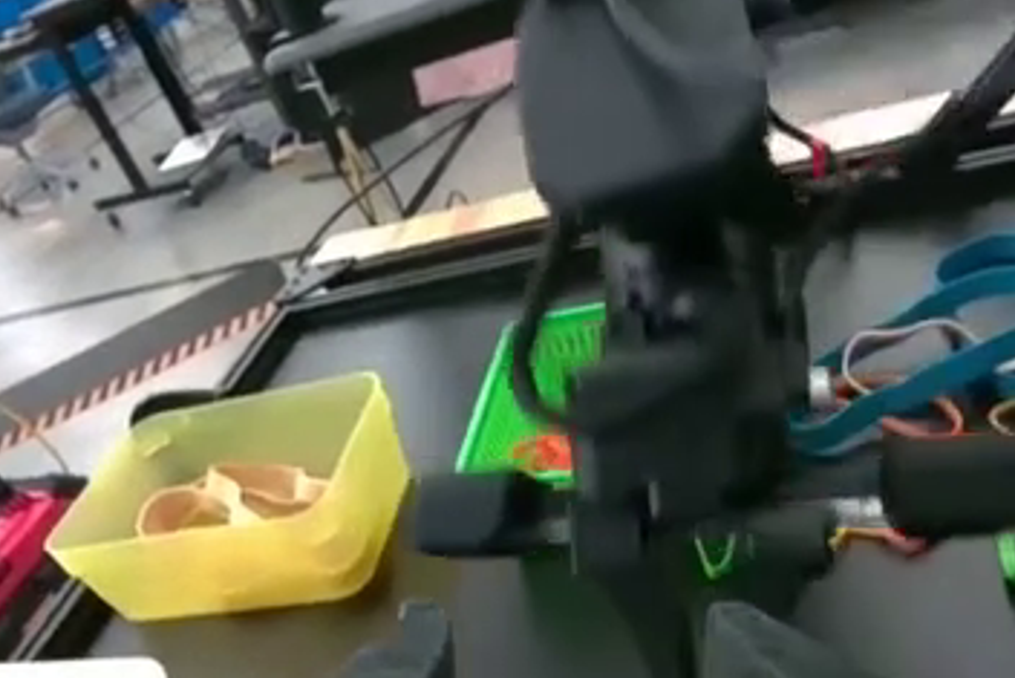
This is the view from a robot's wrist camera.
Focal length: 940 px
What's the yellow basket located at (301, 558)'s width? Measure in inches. 8.1
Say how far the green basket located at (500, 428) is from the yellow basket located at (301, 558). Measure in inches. 4.9
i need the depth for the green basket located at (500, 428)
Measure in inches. 19.8
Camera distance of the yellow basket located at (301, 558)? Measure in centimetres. 48.3
